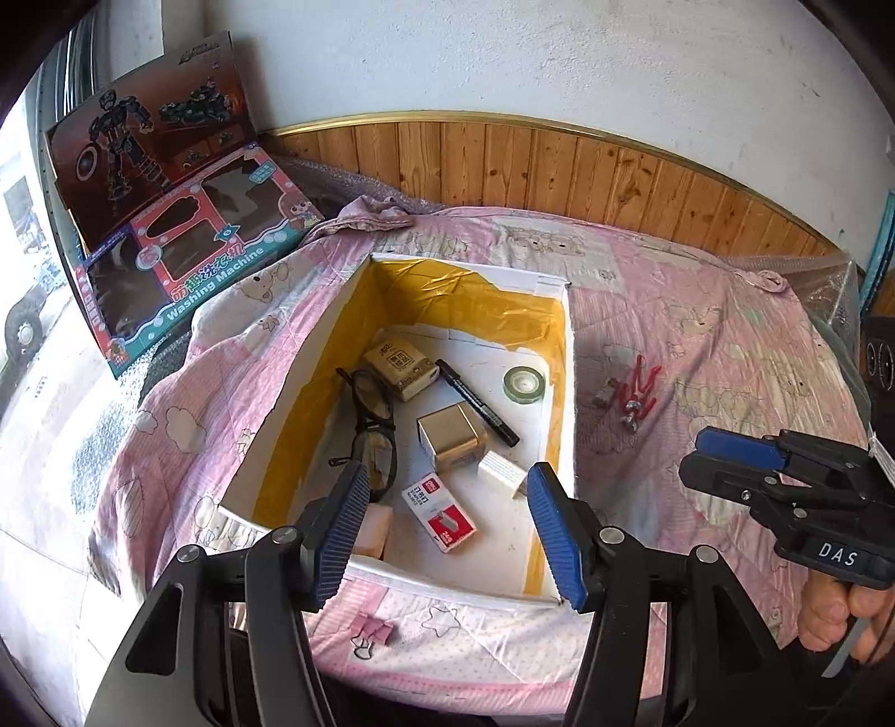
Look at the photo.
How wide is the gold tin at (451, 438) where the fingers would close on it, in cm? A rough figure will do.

approx. 6 cm

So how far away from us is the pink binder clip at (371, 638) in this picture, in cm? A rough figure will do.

approx. 22 cm

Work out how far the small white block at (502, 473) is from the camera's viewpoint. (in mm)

approx. 300 mm

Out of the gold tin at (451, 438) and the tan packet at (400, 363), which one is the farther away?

the tan packet

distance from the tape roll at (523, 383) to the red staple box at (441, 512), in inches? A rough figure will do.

approx. 7 in

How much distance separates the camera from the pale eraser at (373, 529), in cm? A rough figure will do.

approx. 26 cm

